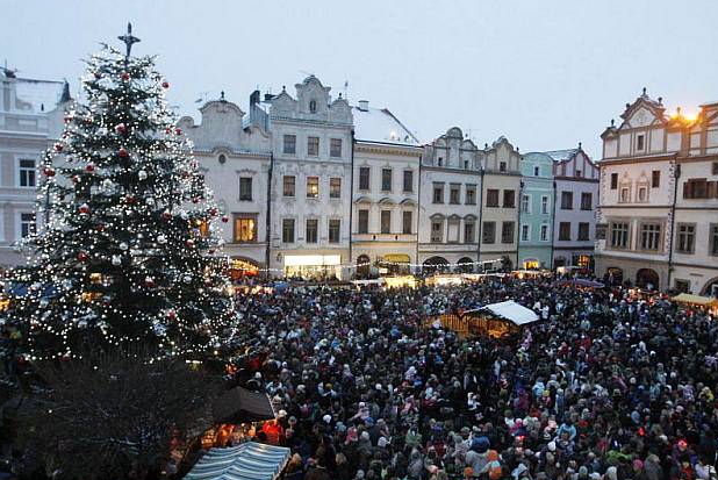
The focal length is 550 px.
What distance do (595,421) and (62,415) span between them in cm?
985

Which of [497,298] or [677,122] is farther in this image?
[677,122]

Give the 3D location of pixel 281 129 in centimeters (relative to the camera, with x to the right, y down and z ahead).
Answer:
(-471, -677, 3423)

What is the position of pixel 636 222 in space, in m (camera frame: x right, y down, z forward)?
(18.09, -1.14, 34.71)

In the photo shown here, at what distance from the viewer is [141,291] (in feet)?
42.1

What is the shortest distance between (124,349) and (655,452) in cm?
1129

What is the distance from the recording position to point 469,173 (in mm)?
40184

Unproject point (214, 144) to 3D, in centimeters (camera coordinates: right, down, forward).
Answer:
(-844, -556, 3282)

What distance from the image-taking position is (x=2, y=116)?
27.9 m

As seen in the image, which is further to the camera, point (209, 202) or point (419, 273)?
point (419, 273)

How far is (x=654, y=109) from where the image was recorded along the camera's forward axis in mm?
33385

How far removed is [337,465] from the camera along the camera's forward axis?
9.46 meters

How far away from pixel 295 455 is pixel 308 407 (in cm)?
233

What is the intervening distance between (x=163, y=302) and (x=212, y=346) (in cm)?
158

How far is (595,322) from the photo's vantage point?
2077 centimetres

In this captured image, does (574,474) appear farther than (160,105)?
No

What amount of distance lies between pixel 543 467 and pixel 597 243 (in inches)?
1242

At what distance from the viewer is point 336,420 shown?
1172 centimetres

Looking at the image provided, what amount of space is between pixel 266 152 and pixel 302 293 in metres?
12.1

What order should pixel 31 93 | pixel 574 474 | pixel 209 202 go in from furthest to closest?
pixel 31 93
pixel 209 202
pixel 574 474

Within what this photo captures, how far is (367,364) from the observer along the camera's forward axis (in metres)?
14.7

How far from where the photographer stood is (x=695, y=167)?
31022 millimetres

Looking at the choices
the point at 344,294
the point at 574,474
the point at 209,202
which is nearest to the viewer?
the point at 574,474
